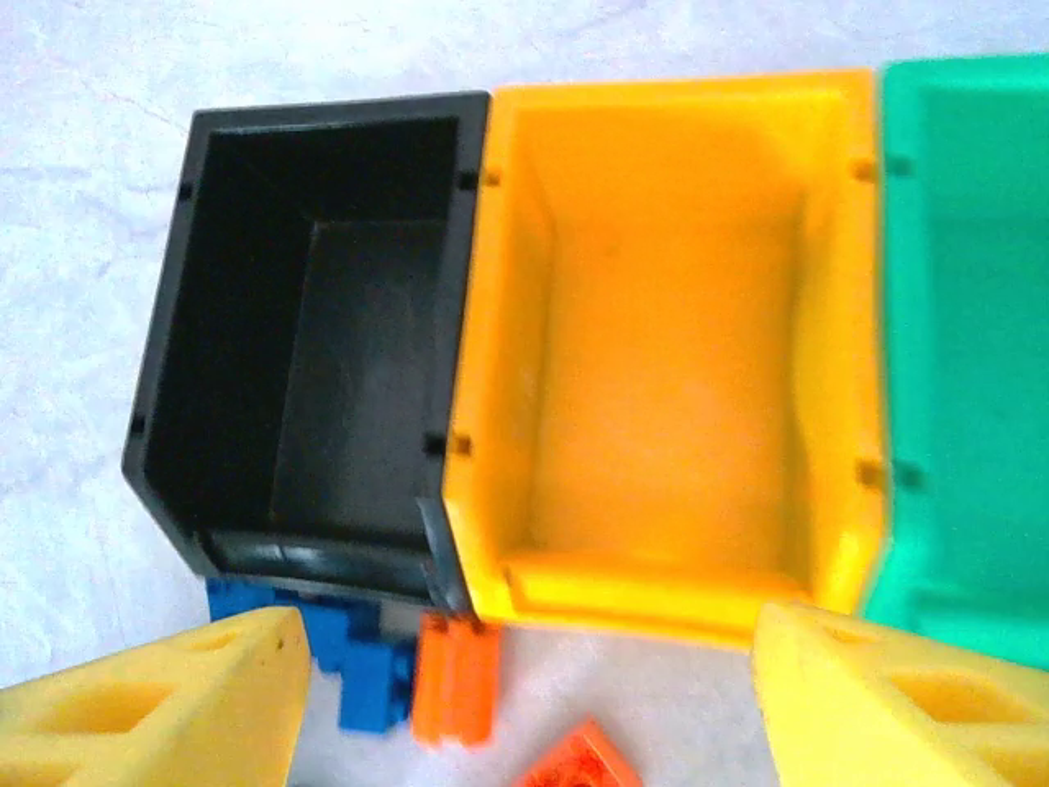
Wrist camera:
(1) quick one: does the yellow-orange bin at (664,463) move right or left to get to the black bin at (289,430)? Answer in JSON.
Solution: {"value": "left"}
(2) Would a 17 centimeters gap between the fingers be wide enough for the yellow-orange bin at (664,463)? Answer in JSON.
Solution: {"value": true}
